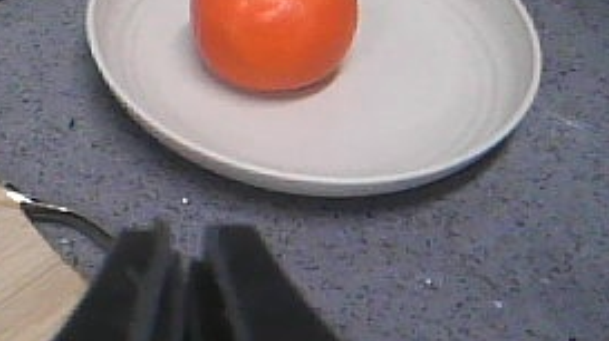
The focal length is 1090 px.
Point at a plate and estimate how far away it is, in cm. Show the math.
Pixel: (438, 81)
Edges: (88, 26), (538, 71)
Size in pixels = sqrt((538 - 88)^2 + (71 - 26)^2) = 452 px
True size: about 19.4 cm
Depth = focal length * true size / size in pixels = 1090 * 19.4 / 452 = 46.8 cm
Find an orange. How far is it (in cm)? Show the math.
Pixel: (275, 3)
Edges: (190, 13), (358, 13)
Size in pixels = 358 - 190 = 168 px
True size: about 7.1 cm
Depth = focal length * true size / size in pixels = 1090 * 7.1 / 168 = 46.1 cm
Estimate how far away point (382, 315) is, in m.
0.392
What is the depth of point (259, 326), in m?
0.097
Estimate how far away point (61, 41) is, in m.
0.506
